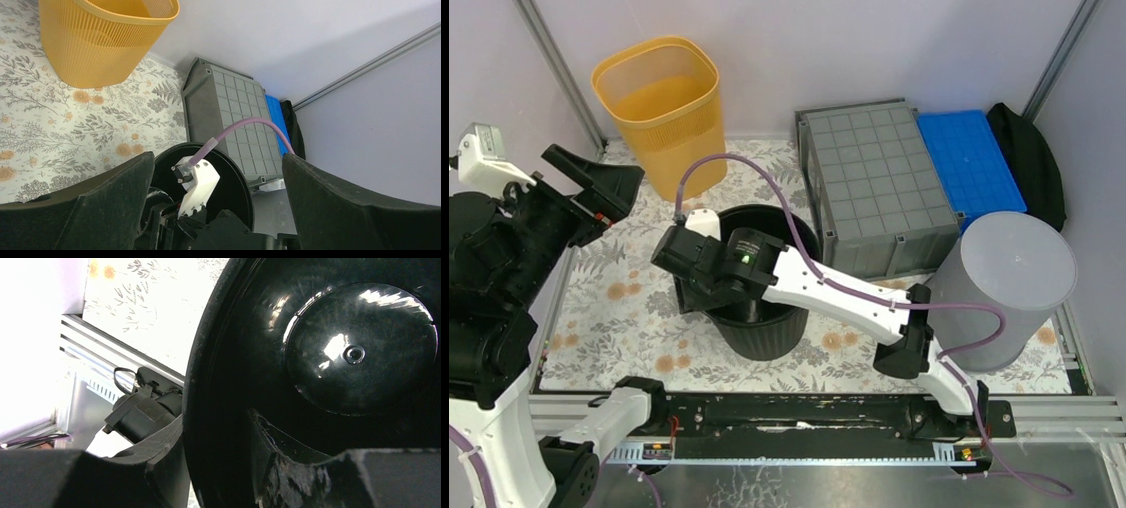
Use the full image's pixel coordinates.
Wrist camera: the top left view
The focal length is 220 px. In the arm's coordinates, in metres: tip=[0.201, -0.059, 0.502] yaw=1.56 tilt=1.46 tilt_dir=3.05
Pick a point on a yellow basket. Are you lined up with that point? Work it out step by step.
Yellow basket: pixel (99, 47)
Going straight down, the gripper lands at: (82, 231)
Error right in the picture ~ -0.102 m, ignoring height (the point only appears right of the landing spot because of the viewpoint)
Error up in the picture ~ 0.325 m
Picture right, in the arm's axes = (cos(yaw), sin(yaw)) = (cos(1.56), sin(1.56)) = (0.011, 1.000)
Picture up, in the arm's axes = (-sin(yaw), cos(yaw)) = (-1.000, 0.011)
Move = error right * picture right + error up * picture up = -0.102 * (0.011, 1.000) + 0.325 * (-1.000, 0.011) = (-0.326, -0.098) m
Target = tip + move = (0.201, -0.059) + (-0.326, -0.098) = (-0.125, -0.157) m
Length of the move = sqrt((-0.326)**2 + (-0.098)**2) = 0.340 m
Lined up (within 0.02 m)? 0.340 >= 0.02, so no
